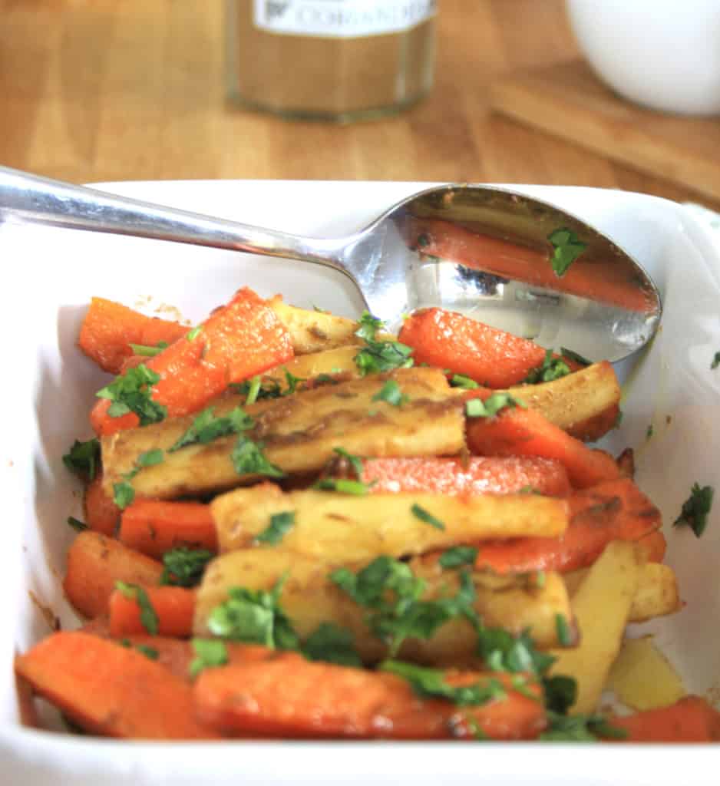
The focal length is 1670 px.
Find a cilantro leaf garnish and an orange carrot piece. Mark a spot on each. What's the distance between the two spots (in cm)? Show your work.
Cilantro leaf garnish: at (402, 601), depth ≈ 32.3 cm
Orange carrot piece: at (352, 703), depth ≈ 30.1 cm
Difference in the image plane ≈ 1.8 cm
Depth difference = 32.3 − 30.1 = 2.2 cm
Distance = √(difference in the image plane² + depth difference²) = √(1.8² + 2.2²) = 2.8 cm
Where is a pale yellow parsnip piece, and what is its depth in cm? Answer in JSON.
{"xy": [381, 521], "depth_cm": 33.9}
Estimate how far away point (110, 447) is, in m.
0.380
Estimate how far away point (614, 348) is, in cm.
45.1
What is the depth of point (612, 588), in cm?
35.0
